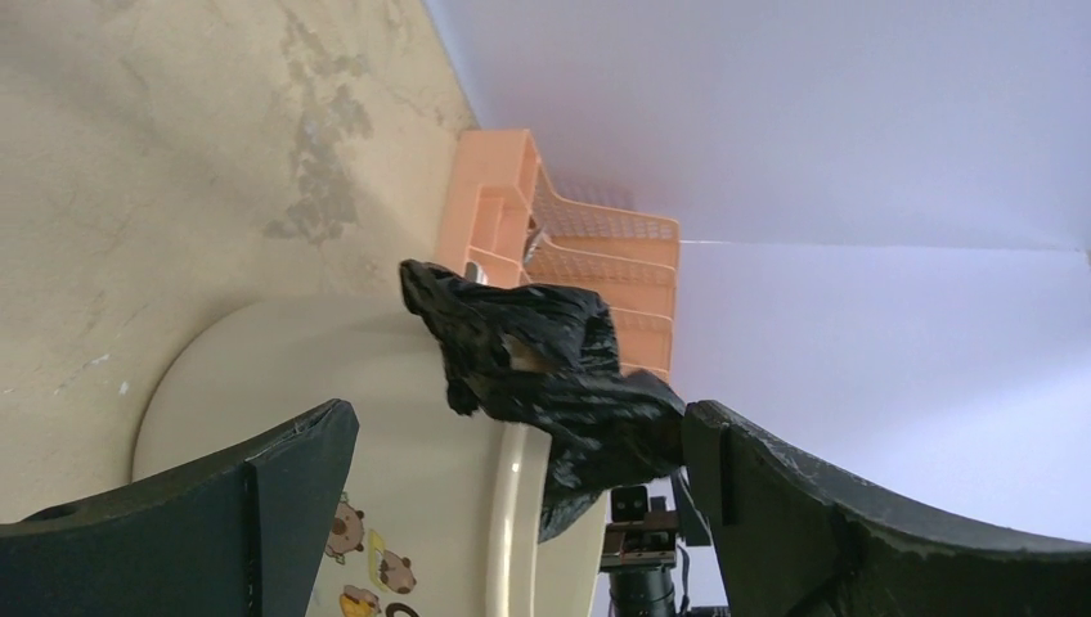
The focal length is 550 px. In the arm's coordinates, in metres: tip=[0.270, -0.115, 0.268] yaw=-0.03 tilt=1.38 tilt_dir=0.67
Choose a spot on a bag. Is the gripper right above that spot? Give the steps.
Bag: at (528, 339)
Going straight down, the gripper lands: left of the picture
Offset right in the picture: about 0.107 m
Offset up in the picture: about -0.004 m
Picture right, in the arm's axes = (cos(yaw), sin(yaw)) = (cos(-0.03), sin(-0.03)) = (1.000, -0.030)
Picture up, in the arm's axes = (-sin(yaw), cos(yaw)) = (0.030, 1.000)
Move = offset right * picture right + offset up * picture up = 0.107 * (1.000, -0.030) + (-0.004) * (0.030, 1.000) = (0.107, -0.007) m
Goal = tip + move = (0.270, -0.115) + (0.107, -0.007) = (0.377, -0.122) m
Length of the move = sqrt(0.107^2 + (-0.007)^2) = 0.107 m
Lined up (within 0.02 m)? 0.107 >= 0.02, so no
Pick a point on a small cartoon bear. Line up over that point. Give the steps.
Small cartoon bear: at (346, 532)
Going straight down, the gripper lands: left of the picture
Offset right in the picture: about 0.074 m
Offset up in the picture: about -0.094 m
Picture right, in the arm's axes = (cos(yaw), sin(yaw)) = (cos(-0.03), sin(-0.03)) = (1.000, -0.030)
Picture up, in the arm's axes = (-sin(yaw), cos(yaw)) = (0.030, 1.000)
Move = offset right * picture right + offset up * picture up = 0.074 * (1.000, -0.030) + (-0.094) * (0.030, 1.000) = (0.071, -0.096) m
Goal = tip + move = (0.270, -0.115) + (0.071, -0.096) = (0.341, -0.211) m
Length of the move = sqrt(0.071^2 + (-0.096)^2) = 0.119 m
Lined up to begin with (within 0.02 m)? 0.119 >= 0.02, so no
